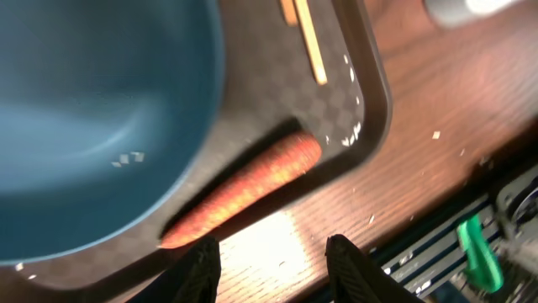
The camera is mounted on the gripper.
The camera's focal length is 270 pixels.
Along the hand's up/down axis, how far is the large blue dish seen at x=113, y=62 from the gripper's pointing line?
A. 48 mm up B. 48 mm down
A
Quick one: lateral offset from the jaws to the carrot seen at x=292, y=156 in mm?
15 mm right.
Could you work out how far sideways the hand has to go to line up with the large blue dish seen at x=113, y=62?
A. 96 mm left B. 96 mm right
A
How far does the hand need to go straight ahead to be even with the carrot seen at x=292, y=156?
A. 597 mm B. 169 mm C. 318 mm D. 90 mm
D
What forward distance along the approach axis separates the fingertips from the large blue dish seen at x=113, y=62?
A. 19 mm B. 33 mm C. 102 mm D. 58 mm
C
